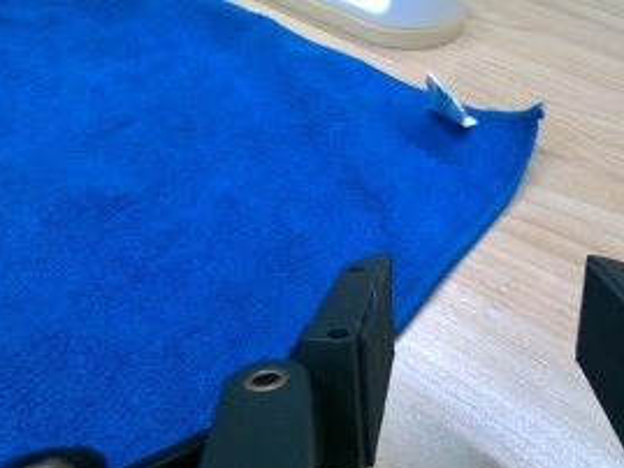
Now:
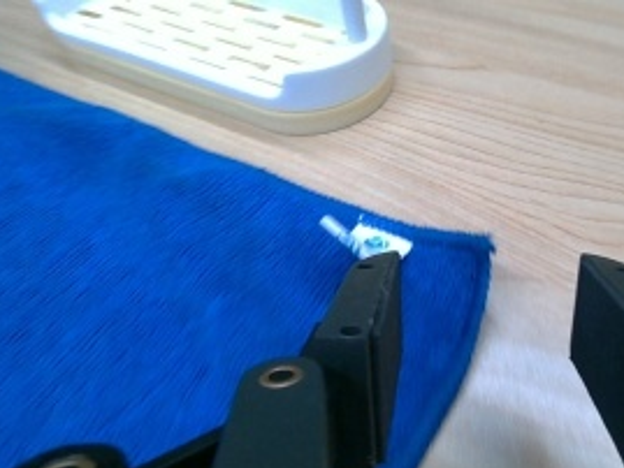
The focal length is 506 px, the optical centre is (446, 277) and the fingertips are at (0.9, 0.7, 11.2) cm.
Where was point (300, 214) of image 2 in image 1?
[393, 92]
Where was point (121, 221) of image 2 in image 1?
[259, 73]
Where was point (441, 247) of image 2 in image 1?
[499, 121]
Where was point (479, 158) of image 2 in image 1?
[525, 83]
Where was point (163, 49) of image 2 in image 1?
out of view
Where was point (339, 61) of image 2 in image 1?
out of view
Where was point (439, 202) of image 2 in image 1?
[494, 104]
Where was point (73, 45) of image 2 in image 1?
out of view
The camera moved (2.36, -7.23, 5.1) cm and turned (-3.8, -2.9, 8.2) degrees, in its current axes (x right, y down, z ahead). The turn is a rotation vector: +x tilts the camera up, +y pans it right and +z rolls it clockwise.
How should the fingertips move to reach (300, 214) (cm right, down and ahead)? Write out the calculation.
Same point in image 1: (393, 92)
Lens distortion: small
Without the rotation = (393, 92) rotated by (3.8, 2.9, -8.2) degrees = (389, 62)
Parallax in y = 62 - 214 = -152 px
Pixels from centre = 62 - 277 = -215 px
Depth = (focal length * move down - pixels from centre * move ahead) / parallax = (506 * (-7.23) - (-215) * 5.1) / (-152) = (-3658.38 - (-1096.5)) / (-152) = -2561.88 / (-152) = 16.9 cm
Right of the camera = (x - centre x) * depth / focal length = (300 - 446) * 16.9 / 506 = -4.9 cm
Down from the camera = (y - centre y) * depth / focal length = (214 - 277) * 16.9 / 506 = -2.1 cm
Offset = (right, down, depth) - fingertips = (-4.9, -2.1, 16.9) - (0.9, 0.7, 11.2) = (-5.8, -2.8, 5.7) cm
Between the fingers? no
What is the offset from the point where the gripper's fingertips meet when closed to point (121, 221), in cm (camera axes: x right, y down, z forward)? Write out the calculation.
Same point in image 1: (259, 73)
Lens distortion: small
Without the rotation = (259, 73) rotated by (3.8, 2.9, -8.2) degrees = (253, 65)
Parallax in y = 65 - 221 = -156 px
Pixels from centre = 65 - 277 = -212 px
Depth = (focal length * move down - pixels from centre * move ahead) / parallax = (506 * (-7.23) - (-212) * 5.1) / (-156) = (-3658.38 - (-1081.2)) / (-156) = -2577.18 / (-156) = 16.5 cm
Right of the camera = (x - centre x) * depth / focal length = (121 - 446) * 16.5 / 506 = -10.6 cm
Down from the camera = (y - centre y) * depth / focal length = (221 - 277) * 16.5 / 506 = -1.8 cm
Offset = (right, down, depth) - fingertips = (-10.6, -1.8, 16.5) - (0.9, 0.7, 11.2) = (-11.5, -2.5, 5.3) cm
Between the fingers? no
